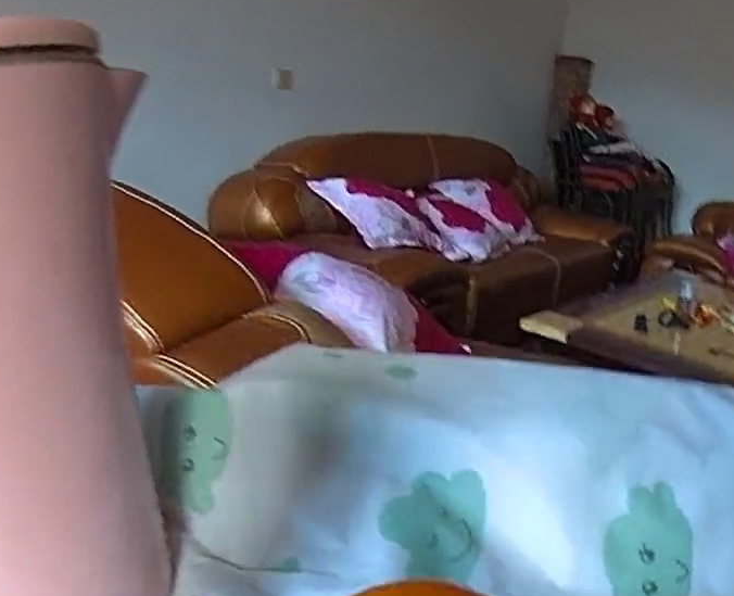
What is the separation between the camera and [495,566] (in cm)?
24.4

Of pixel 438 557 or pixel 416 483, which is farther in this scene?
pixel 416 483

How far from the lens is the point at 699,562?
247mm

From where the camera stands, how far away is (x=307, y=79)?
2.875 m

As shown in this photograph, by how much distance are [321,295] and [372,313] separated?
0.343ft

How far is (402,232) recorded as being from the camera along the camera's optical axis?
2386mm

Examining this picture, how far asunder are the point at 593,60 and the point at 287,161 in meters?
2.783

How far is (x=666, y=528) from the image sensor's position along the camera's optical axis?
255mm

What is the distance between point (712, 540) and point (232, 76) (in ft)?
8.664

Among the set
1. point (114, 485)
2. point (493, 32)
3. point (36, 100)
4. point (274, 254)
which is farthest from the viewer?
point (493, 32)

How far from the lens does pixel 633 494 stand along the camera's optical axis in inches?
10.31

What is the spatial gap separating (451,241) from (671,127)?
8.127 feet

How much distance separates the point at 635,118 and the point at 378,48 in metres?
2.062

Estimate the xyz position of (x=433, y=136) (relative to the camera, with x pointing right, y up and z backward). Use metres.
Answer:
(0.323, 0.834, -3.307)

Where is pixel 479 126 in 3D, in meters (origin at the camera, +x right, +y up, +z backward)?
(0.643, 1.048, -3.857)

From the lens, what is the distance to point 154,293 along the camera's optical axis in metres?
1.024

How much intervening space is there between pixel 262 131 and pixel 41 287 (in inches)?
106.19

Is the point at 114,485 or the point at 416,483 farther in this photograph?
the point at 416,483

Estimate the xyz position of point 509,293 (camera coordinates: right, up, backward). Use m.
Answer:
(0.538, 0.027, -2.503)

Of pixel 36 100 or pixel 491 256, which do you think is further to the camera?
pixel 491 256

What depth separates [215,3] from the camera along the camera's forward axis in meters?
2.430

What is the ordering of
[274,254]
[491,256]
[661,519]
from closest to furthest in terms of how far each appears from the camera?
1. [661,519]
2. [274,254]
3. [491,256]

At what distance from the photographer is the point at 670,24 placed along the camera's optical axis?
13.027 feet
